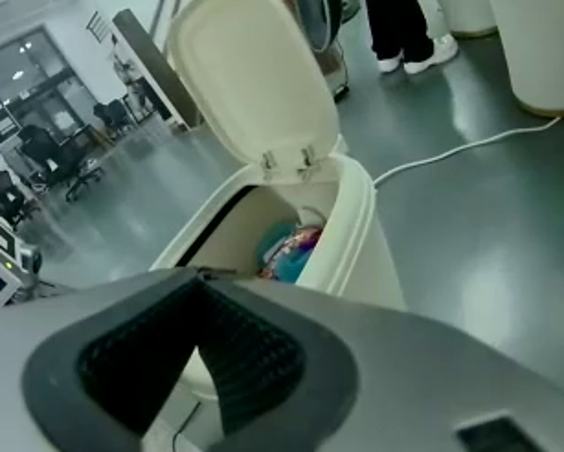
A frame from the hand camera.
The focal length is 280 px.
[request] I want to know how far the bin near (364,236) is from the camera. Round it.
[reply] ~0.28 meters
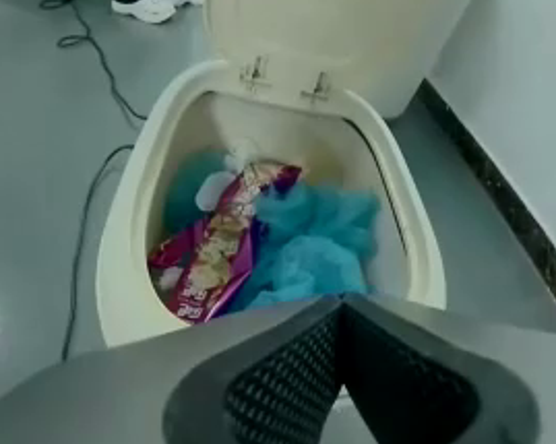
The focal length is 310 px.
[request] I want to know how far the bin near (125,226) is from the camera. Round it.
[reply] ~0.17 meters
